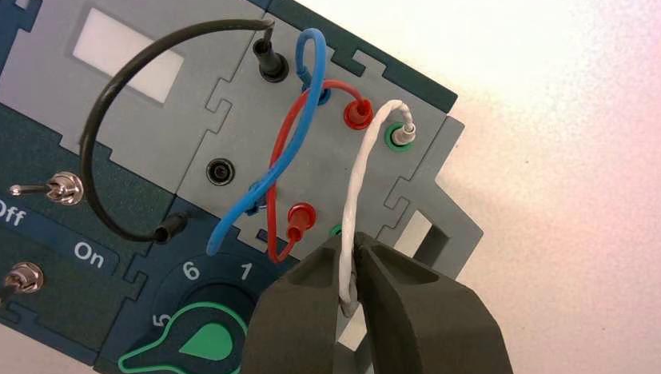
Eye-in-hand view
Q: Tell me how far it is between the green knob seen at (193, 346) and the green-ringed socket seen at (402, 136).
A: The distance is about 13.8 cm.
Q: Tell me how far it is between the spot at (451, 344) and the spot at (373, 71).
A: The distance is about 12.6 cm.
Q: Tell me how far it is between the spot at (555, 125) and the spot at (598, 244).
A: The distance is about 10.0 cm.
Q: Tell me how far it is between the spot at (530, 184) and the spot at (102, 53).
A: The distance is about 28.2 cm.
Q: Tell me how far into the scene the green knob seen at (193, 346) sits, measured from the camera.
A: Looks like 15.9 cm.
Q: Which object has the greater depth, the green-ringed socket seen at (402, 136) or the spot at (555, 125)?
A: The spot at (555, 125) is the more distant one.
